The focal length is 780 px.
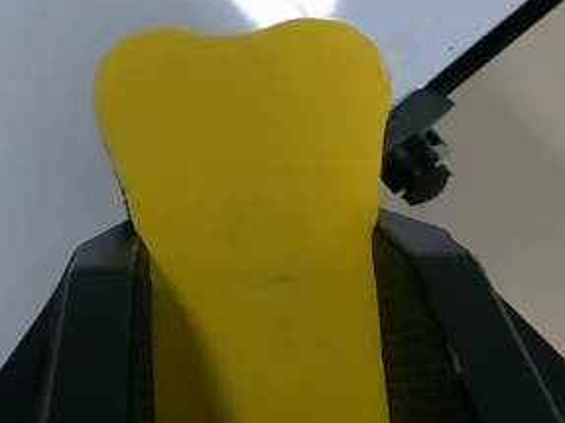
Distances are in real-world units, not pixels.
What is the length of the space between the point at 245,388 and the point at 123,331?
2.3cm

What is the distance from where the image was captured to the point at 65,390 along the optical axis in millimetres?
65

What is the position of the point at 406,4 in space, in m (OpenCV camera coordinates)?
(0.029, -0.050, 0.189)

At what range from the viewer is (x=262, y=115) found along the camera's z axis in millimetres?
92

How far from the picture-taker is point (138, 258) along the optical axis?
0.086 meters

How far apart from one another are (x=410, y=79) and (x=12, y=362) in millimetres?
138

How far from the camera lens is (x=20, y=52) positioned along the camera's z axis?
199 millimetres

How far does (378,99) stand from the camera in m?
0.094

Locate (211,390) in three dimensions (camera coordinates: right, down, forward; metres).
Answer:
(-0.008, 0.021, 0.090)

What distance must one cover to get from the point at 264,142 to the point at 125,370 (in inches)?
1.37

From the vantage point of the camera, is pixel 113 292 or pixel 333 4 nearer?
pixel 113 292

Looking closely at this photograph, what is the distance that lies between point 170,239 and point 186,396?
0.060 ft

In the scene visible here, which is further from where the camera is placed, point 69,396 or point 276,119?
point 276,119

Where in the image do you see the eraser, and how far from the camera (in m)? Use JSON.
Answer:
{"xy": [258, 296], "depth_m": 0.090}

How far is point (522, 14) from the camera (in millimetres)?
186

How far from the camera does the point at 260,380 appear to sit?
90 mm

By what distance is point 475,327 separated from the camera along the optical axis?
0.245ft

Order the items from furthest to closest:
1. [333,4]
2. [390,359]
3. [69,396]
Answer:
[333,4] > [390,359] > [69,396]
